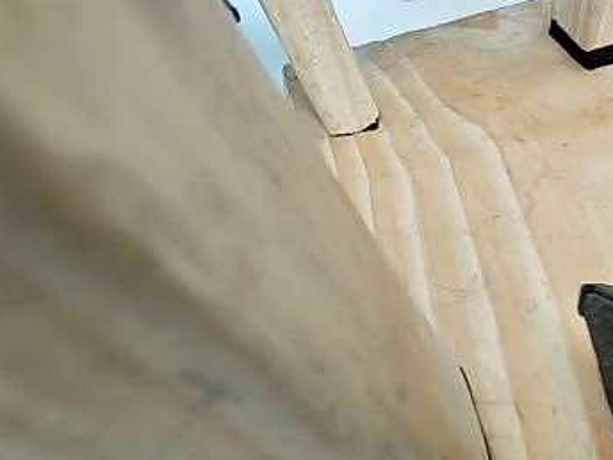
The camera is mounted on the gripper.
Q: Any idea how far the point at (553, 54) is from the point at (506, 396), in centimeters?
A: Close to 14.8 centimetres.
Q: How far from the camera would you say the point at (606, 132) is, in centimeters?
A: It's about 15.6 centimetres away.
Q: between the point at (569, 188) and the point at (362, 75) which is further from camera
A: The point at (362, 75) lies farther out.
Q: Depth check: is the point at (553, 54) in front of the point at (506, 396) from the camera's point of view?
A: No
Q: does the point at (310, 18) sit further than 9 centimetres away from the lens
A: Yes
